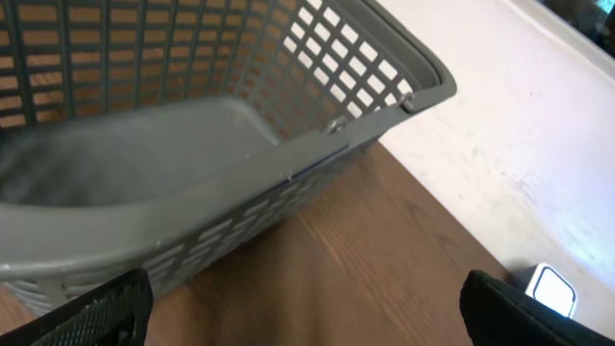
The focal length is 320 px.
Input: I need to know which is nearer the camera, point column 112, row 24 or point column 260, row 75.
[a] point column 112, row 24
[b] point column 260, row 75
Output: a
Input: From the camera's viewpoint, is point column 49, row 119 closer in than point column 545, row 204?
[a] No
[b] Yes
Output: b
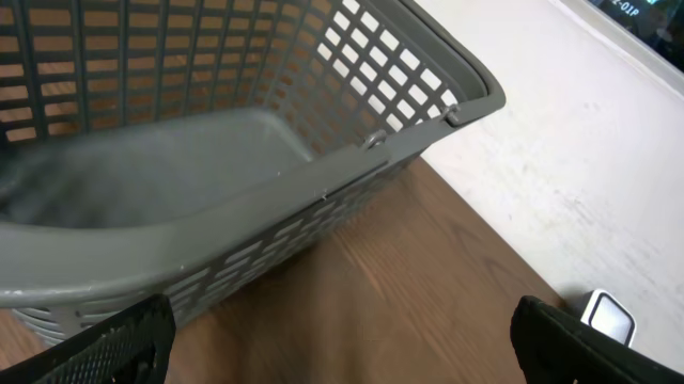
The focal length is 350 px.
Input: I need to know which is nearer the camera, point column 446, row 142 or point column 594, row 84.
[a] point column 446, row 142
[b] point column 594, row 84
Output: b
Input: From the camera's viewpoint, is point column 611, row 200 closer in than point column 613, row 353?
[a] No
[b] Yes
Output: a
